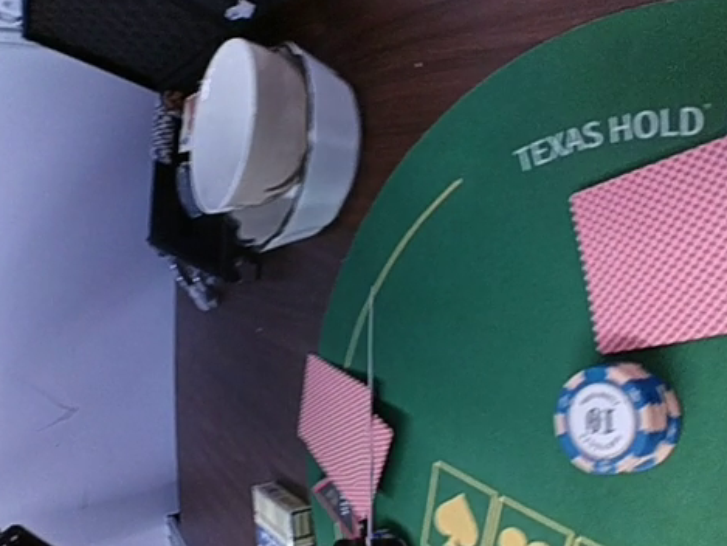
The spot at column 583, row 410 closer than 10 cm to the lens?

Nope.

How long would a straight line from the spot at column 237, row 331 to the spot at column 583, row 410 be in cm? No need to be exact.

Approximately 37 cm.

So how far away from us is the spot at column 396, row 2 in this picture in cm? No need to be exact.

Approximately 29 cm.

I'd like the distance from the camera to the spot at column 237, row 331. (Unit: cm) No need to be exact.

Approximately 49 cm.

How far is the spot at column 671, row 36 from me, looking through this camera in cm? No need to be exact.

Approximately 16 cm.

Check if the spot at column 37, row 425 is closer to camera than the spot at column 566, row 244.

Nope.

